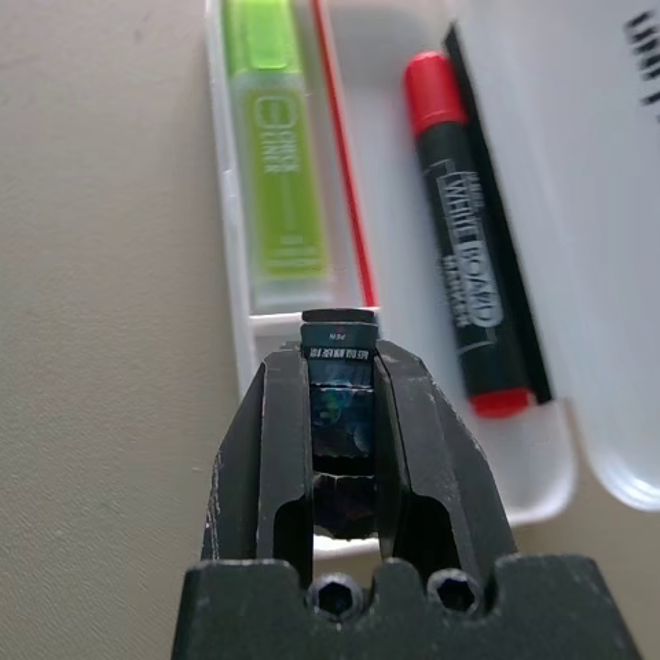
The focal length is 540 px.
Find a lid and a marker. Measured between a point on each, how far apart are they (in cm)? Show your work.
Lid: pixel (612, 103), depth ~ 14.9 cm
Marker: pixel (490, 356), depth ~ 15.4 cm
Gap across the image ~ 7.8 cm
Depth gap = 15.4 - 14.9 = 0.5 cm
Straight-line distance = sqrt(gap across the image**2 + depth gap**2) = sqrt(7.8**2 + 0.5**2) = 7.8 cm
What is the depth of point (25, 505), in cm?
14.1
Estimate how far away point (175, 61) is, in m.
0.192
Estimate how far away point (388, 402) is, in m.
0.094
